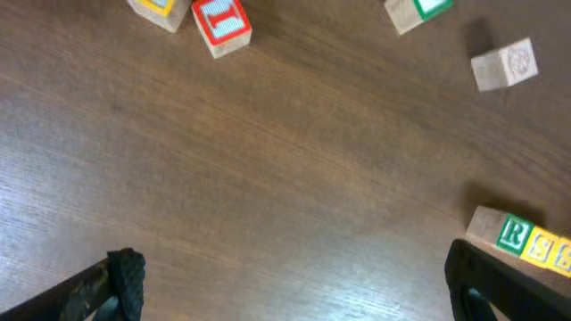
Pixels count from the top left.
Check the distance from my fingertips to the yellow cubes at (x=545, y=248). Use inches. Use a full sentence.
The yellow cubes at (x=545, y=248) are located 11.0 inches from the end effector's fingertips.
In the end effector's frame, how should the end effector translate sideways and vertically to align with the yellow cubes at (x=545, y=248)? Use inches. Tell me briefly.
You'd move 9.0 inches right and 4.2 inches down.
